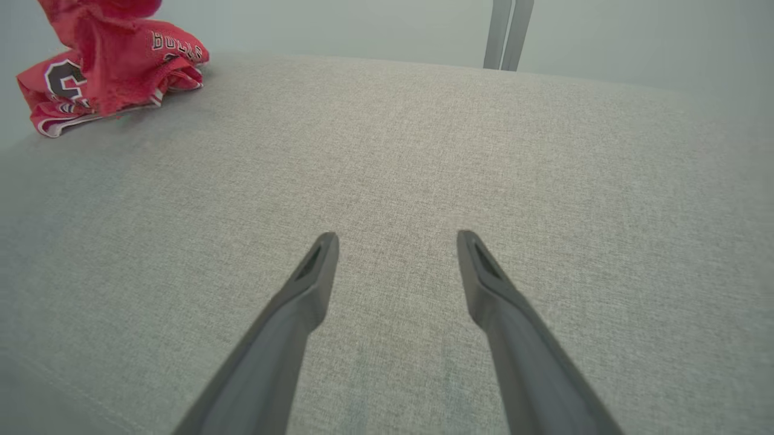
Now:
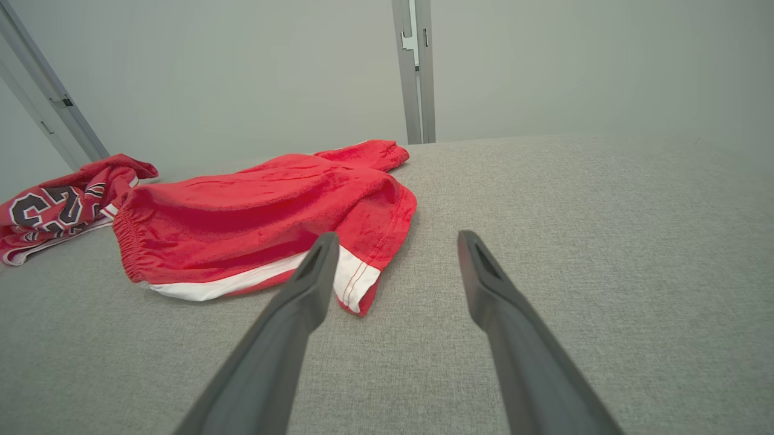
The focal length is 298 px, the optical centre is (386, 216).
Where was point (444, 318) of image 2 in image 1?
[547, 303]
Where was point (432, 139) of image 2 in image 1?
[513, 65]
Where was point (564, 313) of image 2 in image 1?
[699, 330]
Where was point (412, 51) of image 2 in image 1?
out of view
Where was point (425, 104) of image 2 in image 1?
[517, 23]
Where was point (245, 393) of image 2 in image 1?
on the gripper
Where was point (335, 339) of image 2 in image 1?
[409, 297]
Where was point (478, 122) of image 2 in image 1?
[575, 57]
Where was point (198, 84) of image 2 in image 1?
out of view
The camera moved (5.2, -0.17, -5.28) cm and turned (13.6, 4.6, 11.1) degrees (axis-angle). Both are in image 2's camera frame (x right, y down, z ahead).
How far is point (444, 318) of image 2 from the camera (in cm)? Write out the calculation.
Match in image 1: (547, 303)
Lens distortion: small
With the camera's turn undone = (547, 303) rotated by (-13.6, -4.6, -11.1) degrees = (551, 347)
Shift in x = 551 − 444 = 107 px
Pixels from centre = 551 − 386 = 165 px
Depth = (focal length × move right − pixels from centre × move ahead) / shift = (298 × 5.2 − 165 × (-5.28)) / 107 = (1549.6 − (-871.2)) / 107 = 2420.8 / 107 = 22.6 cm
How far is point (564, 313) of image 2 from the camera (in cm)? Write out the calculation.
Match in image 1: (699, 330)
Lens distortion: too large to triangulate
Depth by eye ≈ 21.4 cm
